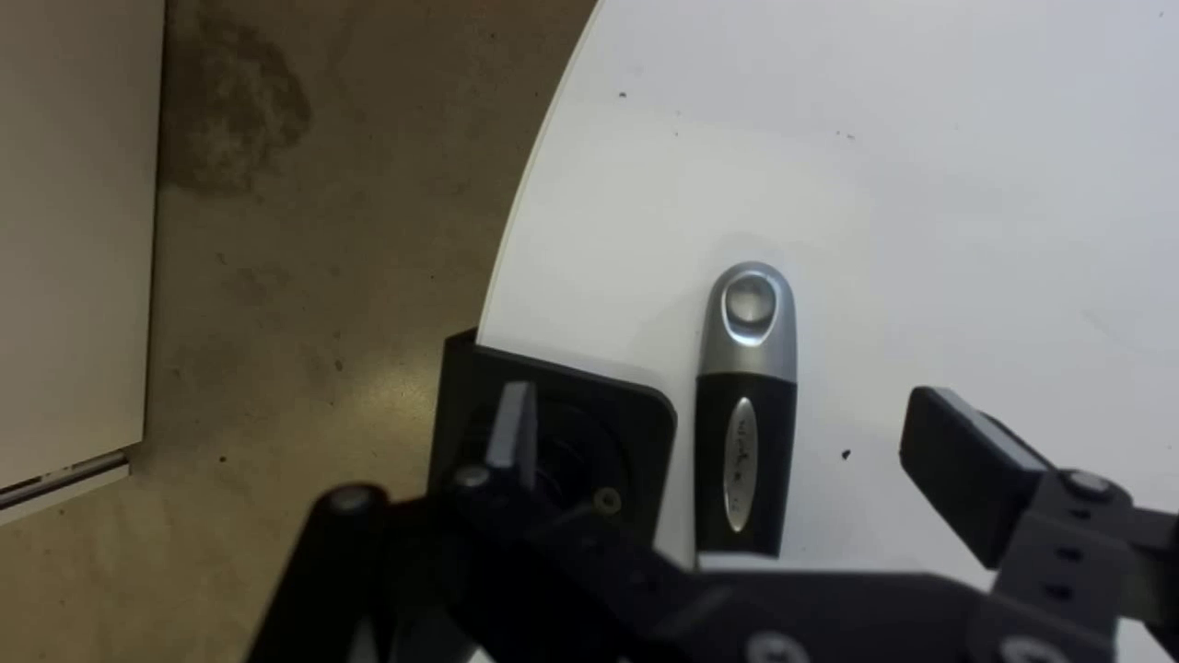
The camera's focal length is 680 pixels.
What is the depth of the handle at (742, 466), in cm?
19.5
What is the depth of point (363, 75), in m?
1.053
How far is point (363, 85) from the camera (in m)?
1.056
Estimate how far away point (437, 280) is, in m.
1.066
